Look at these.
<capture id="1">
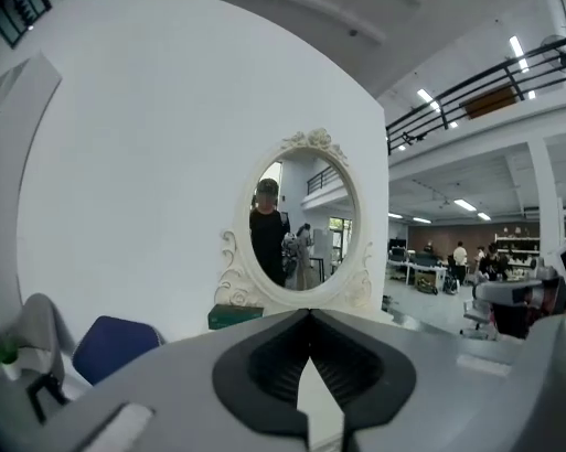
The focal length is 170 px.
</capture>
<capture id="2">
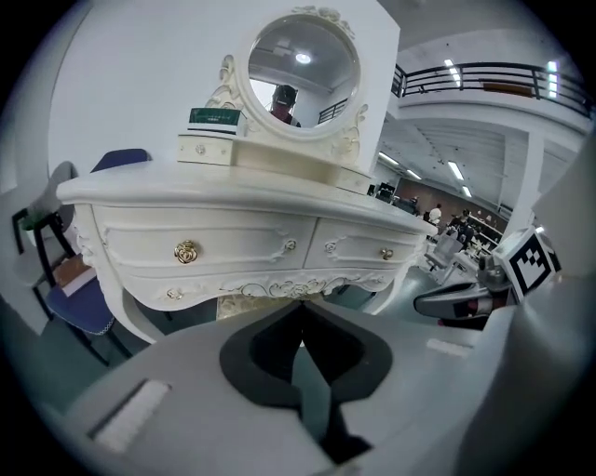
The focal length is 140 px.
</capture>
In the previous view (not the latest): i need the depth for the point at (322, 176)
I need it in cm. The camera is 64.7cm from the point at (322, 176).
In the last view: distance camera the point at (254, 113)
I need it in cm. 38.1cm or so.
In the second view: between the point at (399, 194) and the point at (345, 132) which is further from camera The point at (399, 194).
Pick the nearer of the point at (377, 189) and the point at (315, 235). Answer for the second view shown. The closer one is the point at (315, 235).
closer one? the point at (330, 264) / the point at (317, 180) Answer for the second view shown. Pretty sure it's the point at (330, 264).
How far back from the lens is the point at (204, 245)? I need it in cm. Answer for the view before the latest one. Approximately 51.2cm.
